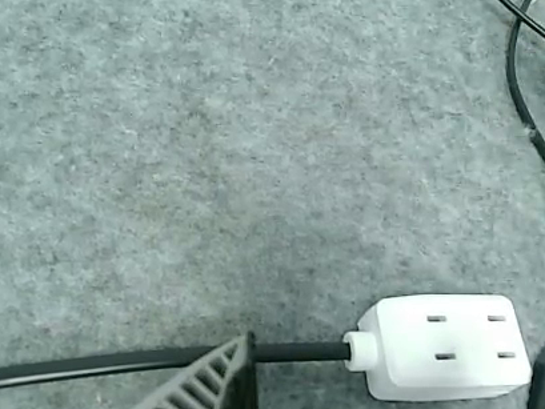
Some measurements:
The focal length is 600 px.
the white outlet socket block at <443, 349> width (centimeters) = 3.2
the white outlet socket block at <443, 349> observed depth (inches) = 7.0
